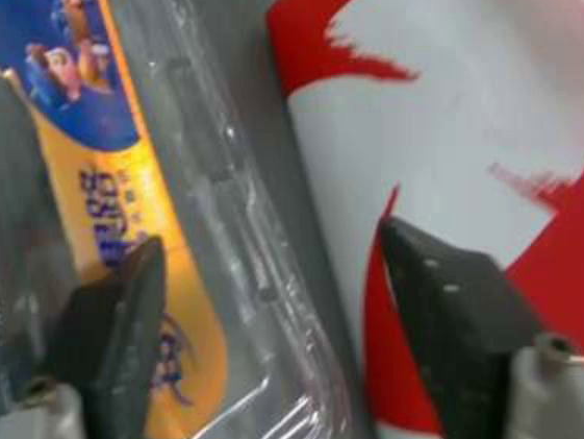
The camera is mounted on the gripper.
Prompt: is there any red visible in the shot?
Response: yes, there's red

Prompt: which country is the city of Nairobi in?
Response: Nairobi is in Kenya.

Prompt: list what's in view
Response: clear plastic package with orange and blue label, red and white item, black gripper fingers

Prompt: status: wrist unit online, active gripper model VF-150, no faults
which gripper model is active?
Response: VF-150

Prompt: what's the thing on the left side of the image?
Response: It's a clear plastic package with a printed label on it.

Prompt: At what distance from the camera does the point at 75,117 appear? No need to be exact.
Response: Approximately 5in.

